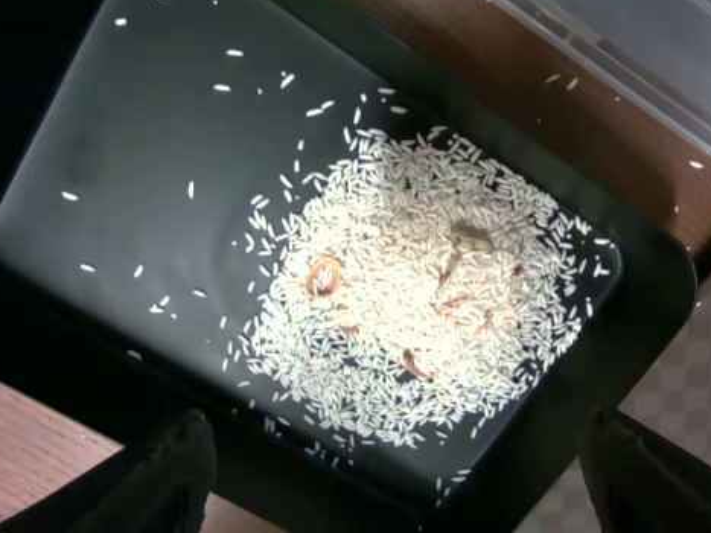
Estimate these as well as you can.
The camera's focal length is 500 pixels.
How far would my fingertips travel in a straight line to get to the black tray located at [151, 63], in m? Roughly is fine.
0.18

